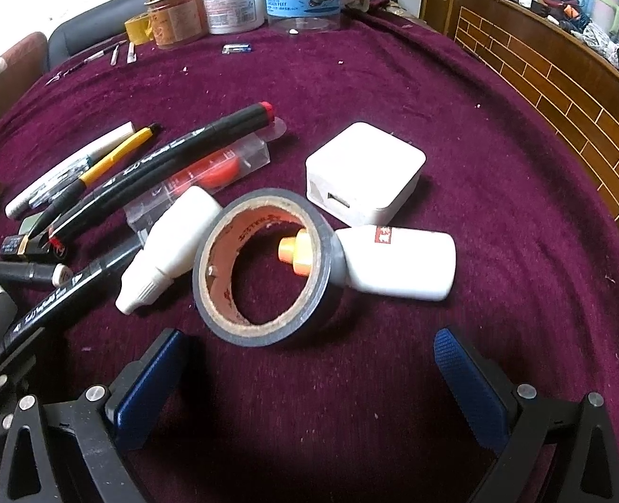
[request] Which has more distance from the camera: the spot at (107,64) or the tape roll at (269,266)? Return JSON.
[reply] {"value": "spot at (107,64)"}
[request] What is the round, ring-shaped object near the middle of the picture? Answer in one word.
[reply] Tape
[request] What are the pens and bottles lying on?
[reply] A dark purple cloth
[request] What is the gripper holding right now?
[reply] Nothing, it is open and empty
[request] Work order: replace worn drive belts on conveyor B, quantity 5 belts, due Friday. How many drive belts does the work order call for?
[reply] The work order calls for 5 belts.
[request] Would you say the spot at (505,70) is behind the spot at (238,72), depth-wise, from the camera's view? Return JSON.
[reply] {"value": true}
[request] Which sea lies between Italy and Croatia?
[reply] The Adriatic Sea lies between Italy and Croatia.
